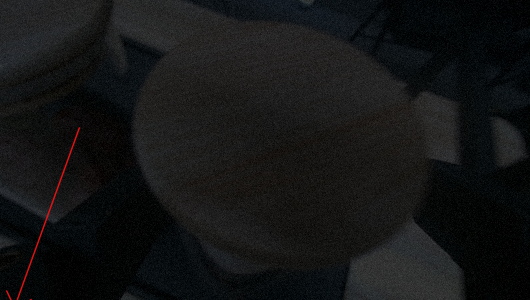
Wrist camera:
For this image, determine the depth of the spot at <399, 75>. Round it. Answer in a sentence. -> From the viewpoint of this photo, the spot at <399, 75> is 164 cm away.
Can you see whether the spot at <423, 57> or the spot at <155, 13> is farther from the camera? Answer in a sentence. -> Of the spot at <423, 57> and the spot at <155, 13>, the one with the larger depth is the spot at <423, 57>.
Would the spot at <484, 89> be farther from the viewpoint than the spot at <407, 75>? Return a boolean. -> false
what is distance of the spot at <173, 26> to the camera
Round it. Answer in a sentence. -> The estimated depth of the spot at <173, 26> from the camera is 40 cm.
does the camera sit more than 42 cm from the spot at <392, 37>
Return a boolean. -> true
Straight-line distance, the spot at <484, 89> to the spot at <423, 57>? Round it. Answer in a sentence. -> The 3D distance between the spot at <484, 89> and the spot at <423, 57> comes to 189 cm.
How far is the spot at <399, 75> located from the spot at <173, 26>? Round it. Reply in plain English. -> Straight-line distance, the spot at <399, 75> to the spot at <173, 26>: 159 cm.
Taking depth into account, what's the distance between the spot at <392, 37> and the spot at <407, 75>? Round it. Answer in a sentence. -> The spot at <392, 37> and the spot at <407, 75> are 71 cm apart.
